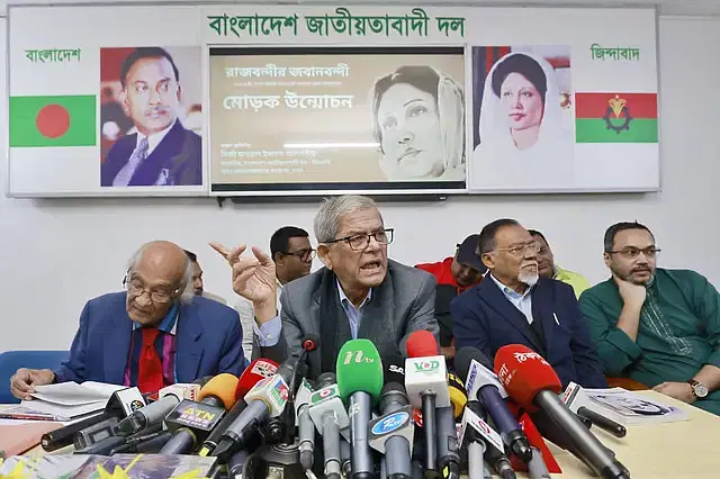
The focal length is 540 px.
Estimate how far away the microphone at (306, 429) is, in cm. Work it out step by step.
Opposite edges: (305, 380), (308, 478)
Real size across the line of sight ≈ 18.2 cm
Size in pixels = √((308 - 305)² + (478 - 380)²) = 98 px
Depth = focal length · real size / size in pixels = 540 · 18.2 / 98 = 100.3 cm
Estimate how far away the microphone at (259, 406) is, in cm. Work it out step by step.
Opposite edges: (295, 363), (217, 463)
Real size across the line of sight ≈ 24.4 cm
Size in pixels = √((295 - 217)² + (463 - 363)²) = 127 px
Depth = focal length · real size / size in pixels = 540 · 24.4 / 127 = 103.7 cm
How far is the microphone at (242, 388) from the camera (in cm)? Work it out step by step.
Opposite edges: (272, 360), (198, 454)
Real size across the line of sight ≈ 26.2 cm
Size in pixels = √((272 - 198)² + (454 - 360)²) = 120 px
Depth = focal length · real size / size in pixels = 540 · 26.2 / 120 = 117.9 cm
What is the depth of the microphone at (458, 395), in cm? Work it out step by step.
Opposite edges: (450, 372), (459, 418)
Real size across the line of sight ≈ 10.1 cm
Size in pixels = √((459 - 450)² + (418 - 372)²) = 47 px
Depth = focal length · real size / size in pixels = 540 · 10.1 / 47 = 116.0 cm
